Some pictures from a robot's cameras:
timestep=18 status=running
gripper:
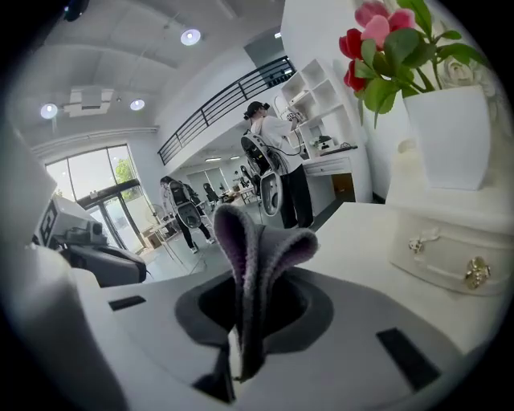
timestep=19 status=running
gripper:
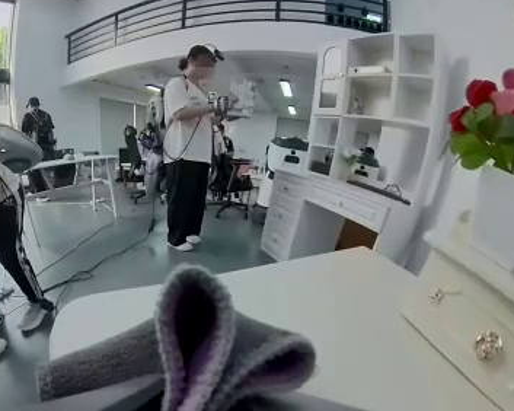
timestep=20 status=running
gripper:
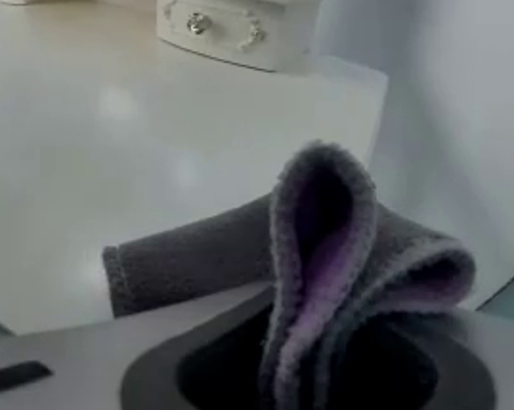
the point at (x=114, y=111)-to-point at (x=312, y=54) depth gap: 0.14 metres
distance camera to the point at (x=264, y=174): 0.19 metres
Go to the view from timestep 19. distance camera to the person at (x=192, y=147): 1.64 metres
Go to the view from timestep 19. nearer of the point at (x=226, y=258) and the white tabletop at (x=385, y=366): The white tabletop at (x=385, y=366)
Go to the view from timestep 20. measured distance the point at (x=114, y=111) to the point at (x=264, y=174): 0.14 metres
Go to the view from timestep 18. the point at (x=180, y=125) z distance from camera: 3.59 metres
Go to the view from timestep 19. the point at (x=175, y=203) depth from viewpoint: 1.73 metres
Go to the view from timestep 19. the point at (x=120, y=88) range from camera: 4.26 metres
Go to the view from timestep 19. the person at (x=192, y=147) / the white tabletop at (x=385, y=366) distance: 1.70 metres
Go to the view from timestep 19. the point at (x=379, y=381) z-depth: 0.12 metres
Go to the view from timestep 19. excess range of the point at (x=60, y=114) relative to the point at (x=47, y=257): 2.27 metres
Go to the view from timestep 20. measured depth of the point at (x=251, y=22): 0.25 metres
